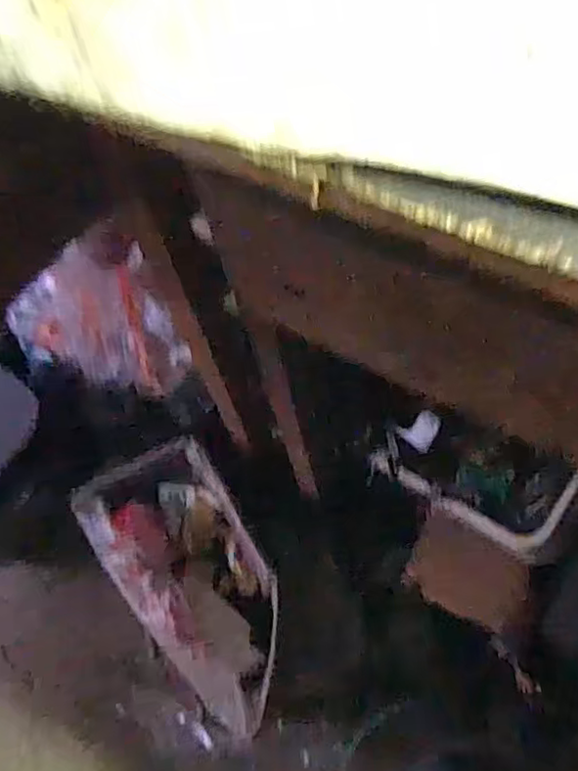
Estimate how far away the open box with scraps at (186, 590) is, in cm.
86.0
